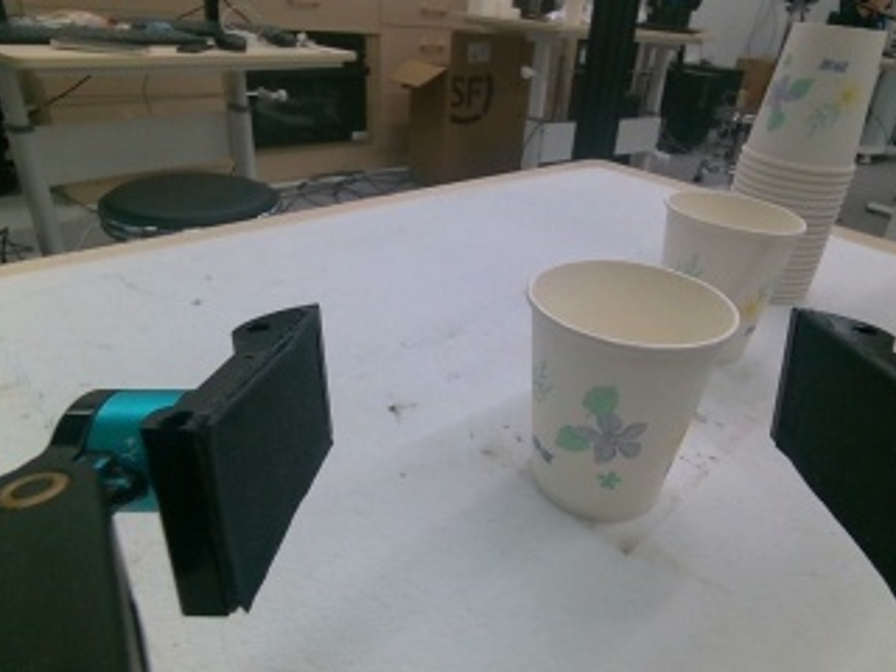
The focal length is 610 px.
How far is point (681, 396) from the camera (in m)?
0.20
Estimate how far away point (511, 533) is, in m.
0.22
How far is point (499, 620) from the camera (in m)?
0.19
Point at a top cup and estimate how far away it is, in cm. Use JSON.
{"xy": [810, 124], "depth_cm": 37.2}
